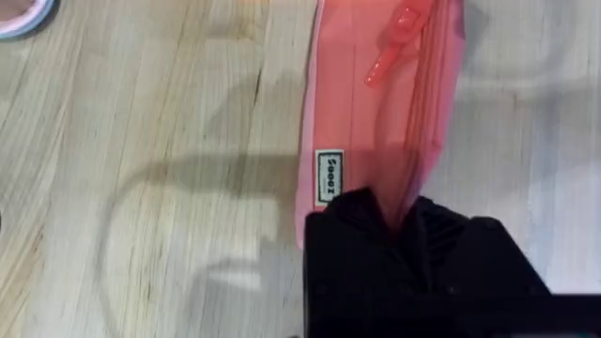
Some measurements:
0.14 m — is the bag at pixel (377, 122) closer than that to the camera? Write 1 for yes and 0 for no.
0
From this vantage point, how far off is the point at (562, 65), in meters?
0.288 m
